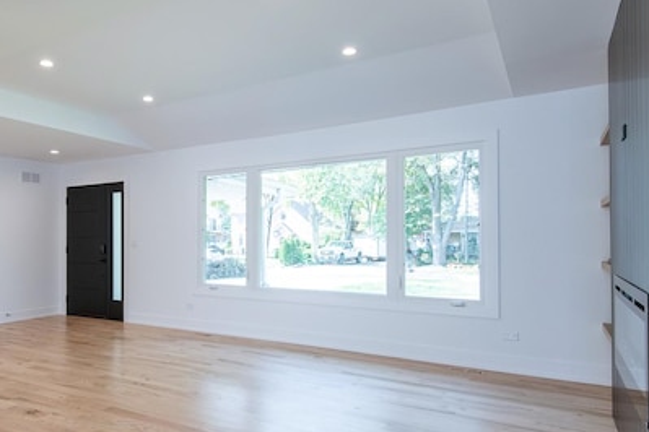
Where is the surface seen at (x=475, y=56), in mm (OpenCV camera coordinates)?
(1204, -1311, 4258)

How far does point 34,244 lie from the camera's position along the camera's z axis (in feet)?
23.6

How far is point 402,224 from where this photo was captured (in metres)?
5.36

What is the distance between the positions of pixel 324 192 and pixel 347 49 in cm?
208

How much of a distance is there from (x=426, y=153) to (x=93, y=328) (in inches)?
196

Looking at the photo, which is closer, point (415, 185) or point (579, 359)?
point (579, 359)

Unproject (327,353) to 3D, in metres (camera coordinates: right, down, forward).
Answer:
(0.01, 1.52, 5.27)

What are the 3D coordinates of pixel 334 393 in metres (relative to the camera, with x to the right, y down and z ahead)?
(0.06, 1.45, 3.87)

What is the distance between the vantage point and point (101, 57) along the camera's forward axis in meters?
3.99

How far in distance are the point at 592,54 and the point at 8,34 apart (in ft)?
13.6

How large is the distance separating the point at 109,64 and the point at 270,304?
11.0 ft

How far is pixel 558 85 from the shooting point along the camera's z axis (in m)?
4.53

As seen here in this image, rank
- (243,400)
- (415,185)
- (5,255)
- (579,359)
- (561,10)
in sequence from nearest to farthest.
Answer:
(561,10)
(243,400)
(579,359)
(415,185)
(5,255)

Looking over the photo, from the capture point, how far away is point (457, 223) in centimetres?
510

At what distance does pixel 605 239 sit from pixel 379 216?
2038mm

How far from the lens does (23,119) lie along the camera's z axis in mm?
4820

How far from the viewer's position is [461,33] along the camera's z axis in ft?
13.0

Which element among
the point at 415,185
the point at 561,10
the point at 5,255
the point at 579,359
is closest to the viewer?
the point at 561,10

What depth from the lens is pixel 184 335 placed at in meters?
6.02

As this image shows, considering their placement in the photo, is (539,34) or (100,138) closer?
(539,34)

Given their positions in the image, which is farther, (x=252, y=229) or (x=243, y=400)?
(x=252, y=229)

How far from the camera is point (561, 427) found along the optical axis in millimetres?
3378

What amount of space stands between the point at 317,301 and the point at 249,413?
2422 millimetres
